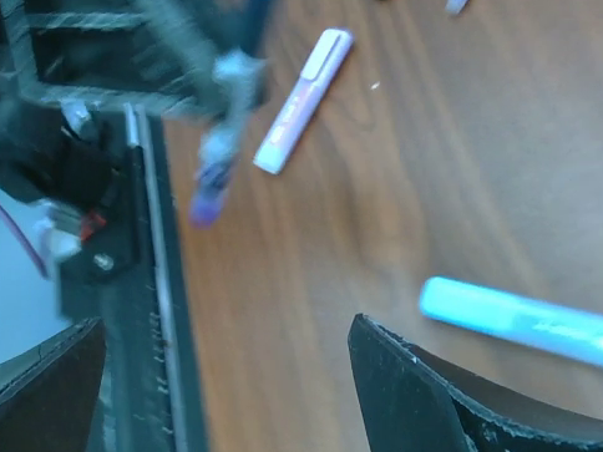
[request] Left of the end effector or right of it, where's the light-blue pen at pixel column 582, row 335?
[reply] right
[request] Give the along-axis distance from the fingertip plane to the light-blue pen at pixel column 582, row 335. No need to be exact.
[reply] 4 centimetres
